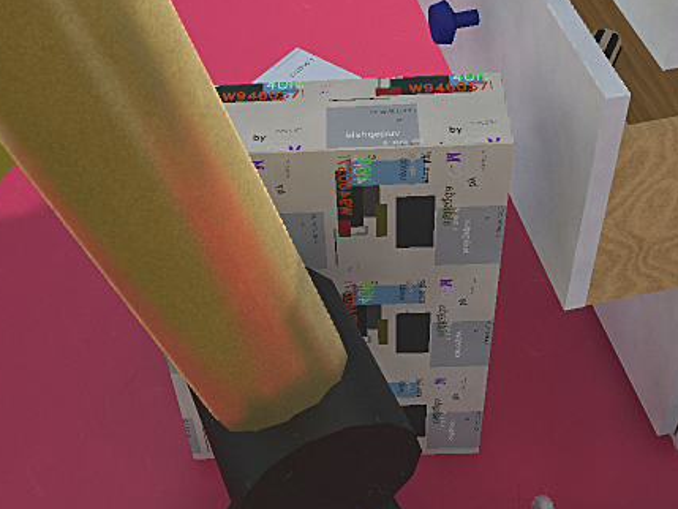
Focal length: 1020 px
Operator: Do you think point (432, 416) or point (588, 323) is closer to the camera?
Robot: point (432, 416)
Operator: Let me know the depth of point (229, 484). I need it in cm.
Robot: approximately 48.5 centimetres
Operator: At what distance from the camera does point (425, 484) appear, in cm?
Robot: approximately 70.8 centimetres
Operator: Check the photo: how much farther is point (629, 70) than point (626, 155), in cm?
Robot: approximately 21.6 centimetres
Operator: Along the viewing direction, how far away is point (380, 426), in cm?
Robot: approximately 47.0 centimetres
